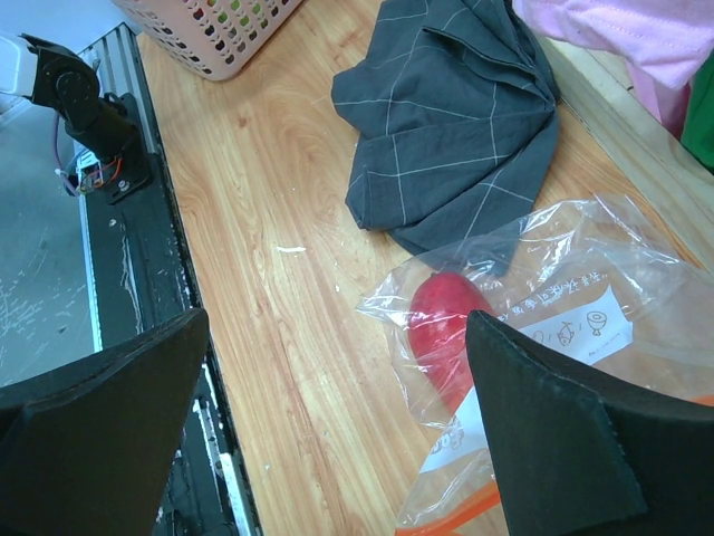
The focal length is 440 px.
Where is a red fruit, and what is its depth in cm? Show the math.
Position in the image: (444, 300)
Edges: (431, 383), (460, 274)
Size in pixels = √((460 - 431)² + (383 - 274)²) = 113 px
Actual size ≈ 8.2 cm
Distance = focal length × actual size / size in pixels = 440 × 8.2 / 113 = 31.9 cm
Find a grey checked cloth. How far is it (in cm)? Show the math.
Position in the image: (450, 97)
Edges: (360, 132), (554, 107)
Size in pixels = √((554 - 360)² + (132 - 107)²) = 196 px
Actual size ≈ 17.5 cm
Distance = focal length × actual size / size in pixels = 440 × 17.5 / 196 = 39.3 cm
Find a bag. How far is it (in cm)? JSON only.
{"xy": [581, 274], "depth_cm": 21.6}
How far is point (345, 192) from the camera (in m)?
0.447
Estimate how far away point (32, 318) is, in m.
0.533
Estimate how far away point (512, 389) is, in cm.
10.8
